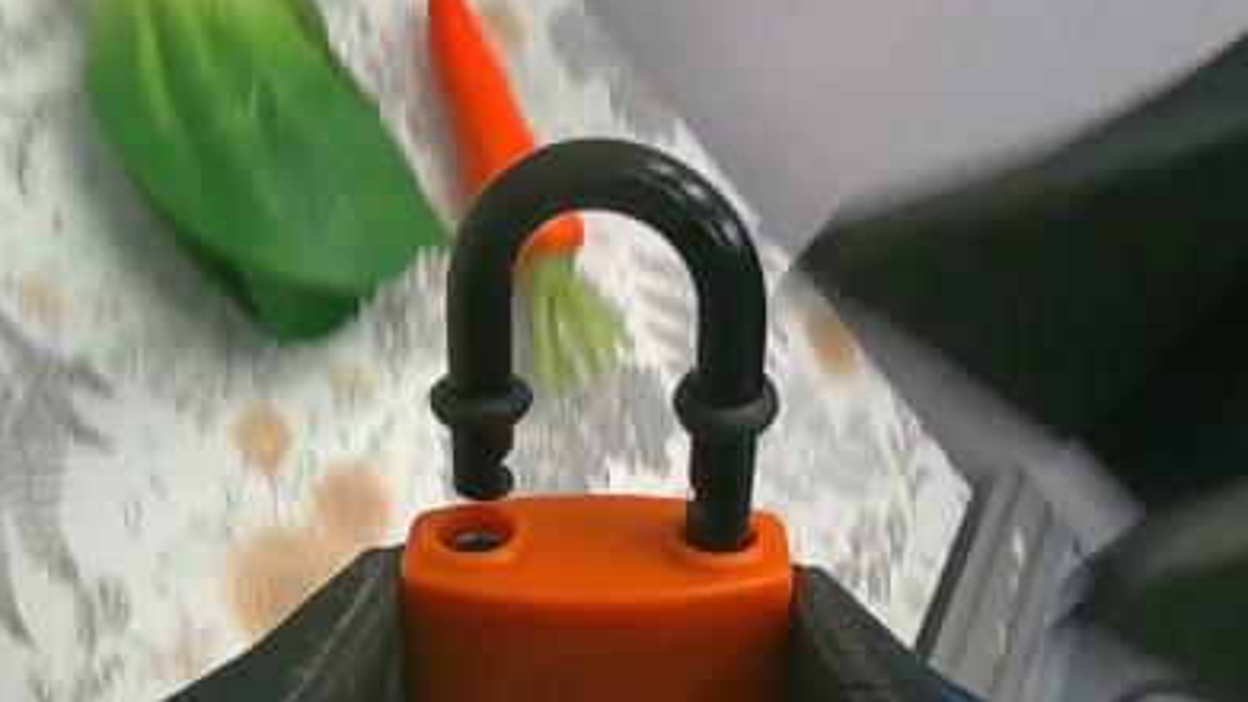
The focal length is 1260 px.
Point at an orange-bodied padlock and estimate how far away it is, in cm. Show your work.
Location: (595, 633)
Opposite edges: (413, 529), (783, 529)
Apparent size = 783 - 413 = 370 px
True size ≈ 4.0 cm
Depth = focal length · true size / apparent size = 1260 · 4.0 / 370 = 13.6 cm
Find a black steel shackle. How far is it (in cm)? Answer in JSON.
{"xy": [722, 400], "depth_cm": 12.3}
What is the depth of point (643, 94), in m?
0.660
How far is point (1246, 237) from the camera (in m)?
0.186
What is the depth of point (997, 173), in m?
0.168
